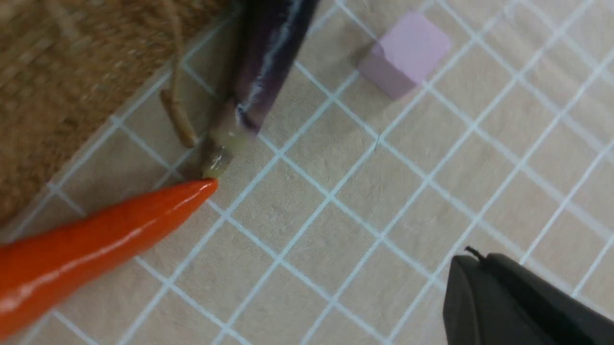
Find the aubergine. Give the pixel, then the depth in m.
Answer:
(268, 62), 0.222 m

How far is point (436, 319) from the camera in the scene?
0.25 m

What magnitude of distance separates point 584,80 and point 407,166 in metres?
0.13

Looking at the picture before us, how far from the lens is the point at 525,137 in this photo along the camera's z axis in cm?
26.5

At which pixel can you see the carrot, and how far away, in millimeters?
[96, 244], 207 millimeters

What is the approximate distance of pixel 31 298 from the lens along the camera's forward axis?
7.72 inches

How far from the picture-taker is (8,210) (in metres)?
0.22

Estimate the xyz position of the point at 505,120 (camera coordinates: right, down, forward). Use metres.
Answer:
(0.119, -0.035, 0.266)

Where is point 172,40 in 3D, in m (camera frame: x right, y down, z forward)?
(-0.069, -0.069, 0.218)

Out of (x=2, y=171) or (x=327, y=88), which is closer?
(x=2, y=171)

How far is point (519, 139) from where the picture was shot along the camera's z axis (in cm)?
26.5

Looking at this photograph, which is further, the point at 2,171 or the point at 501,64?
the point at 501,64

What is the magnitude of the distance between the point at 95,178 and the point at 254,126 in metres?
0.10

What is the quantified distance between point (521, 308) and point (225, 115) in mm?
170

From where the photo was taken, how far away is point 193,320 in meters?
0.24

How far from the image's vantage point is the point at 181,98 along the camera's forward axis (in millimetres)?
247

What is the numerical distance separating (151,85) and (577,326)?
23.4cm

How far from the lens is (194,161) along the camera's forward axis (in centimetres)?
24.6
